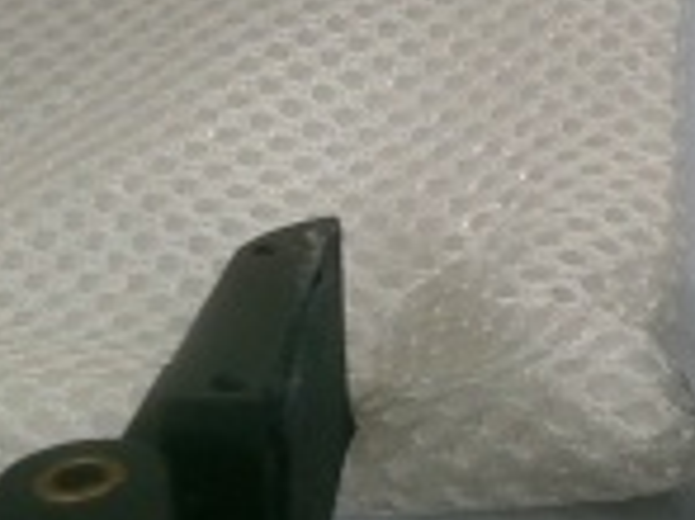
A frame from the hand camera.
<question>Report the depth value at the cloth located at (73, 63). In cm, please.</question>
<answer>17.1 cm.</answer>
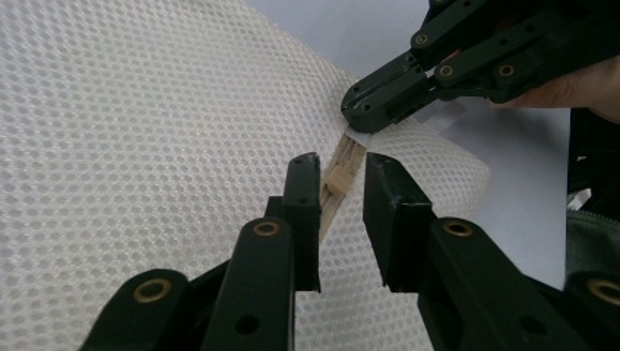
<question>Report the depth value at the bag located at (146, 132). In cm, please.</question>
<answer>12.9 cm.</answer>
